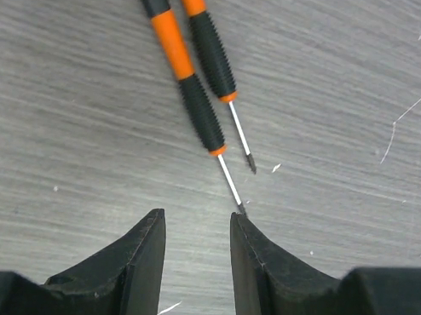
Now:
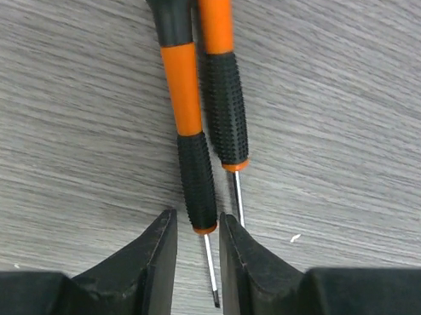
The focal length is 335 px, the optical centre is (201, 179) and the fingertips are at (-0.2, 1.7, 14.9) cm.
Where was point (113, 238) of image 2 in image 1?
[132, 164]
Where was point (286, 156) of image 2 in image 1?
[264, 95]
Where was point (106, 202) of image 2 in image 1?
[126, 132]
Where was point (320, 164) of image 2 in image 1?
[291, 103]
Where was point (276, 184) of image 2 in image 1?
[257, 119]
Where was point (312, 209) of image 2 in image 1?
[288, 142]
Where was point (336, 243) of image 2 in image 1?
[310, 173]
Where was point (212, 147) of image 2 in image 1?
[207, 88]
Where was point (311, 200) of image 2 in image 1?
[286, 134]
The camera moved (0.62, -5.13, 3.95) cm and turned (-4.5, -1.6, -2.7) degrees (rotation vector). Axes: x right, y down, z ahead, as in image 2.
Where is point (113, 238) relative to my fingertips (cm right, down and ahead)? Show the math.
Same point in image 1: (132, 164)
Lens distortion: small
With the camera's turn undone = (132, 164) rotated by (4.5, 1.6, 2.7) degrees = (143, 135)
Shift in y = 135 - 238 = -103 px
Pixels from centre = 135 - 179 = -44 px
Depth = (focal length * move down - pixels from centre * move ahead) / shift = (335 * (-5.13) - (-44) * 3.95) / (-103) = (-1718.55 - (-173.8)) / (-103) = -1544.75 / (-103) = 15.0 cm
Right of the camera = (x - centre x) * depth / focal length = (113 - 201) * 15.0 / 335 = -3.9 cm
Down from the camera = (y - centre y) * depth / focal length = (238 - 179) * 15.0 / 335 = 2.6 cm
Offset = (right, down, depth) - fingertips = (-3.9, 2.6, 15.0) - (-0.2, 1.7, 14.9) = (-3.7, 0.9, 0.1) cm
Would closing now pinch that exact spot? maybe
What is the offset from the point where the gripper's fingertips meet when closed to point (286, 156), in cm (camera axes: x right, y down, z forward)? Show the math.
Same point in image 1: (264, 95)
Lens distortion: small
With the camera's turn undone = (264, 95) rotated by (4.5, 1.6, 2.7) degrees = (280, 69)
Shift in y = 69 - 156 = -87 px
Pixels from centre = 69 - 179 = -110 px
Depth = (focal length * move down - pixels from centre * move ahead) / shift = (335 * (-5.13) - (-110) * 3.95) / (-87) = (-1718.55 - (-434.5)) / (-87) = -1284.05 / (-87) = 14.8 cm
Right of the camera = (x - centre x) * depth / focal length = (286 - 201) * 14.8 / 335 = 3.8 cm
Down from the camera = (y - centre y) * depth / focal length = (156 - 179) * 14.8 / 335 = -1.0 cm
Offset = (right, down, depth) - fingertips = (3.8, -1.0, 14.8) - (-0.2, 1.7, 14.9) = (4.0, -2.7, -0.1) cm
Would closing now pinch that exact spot? no
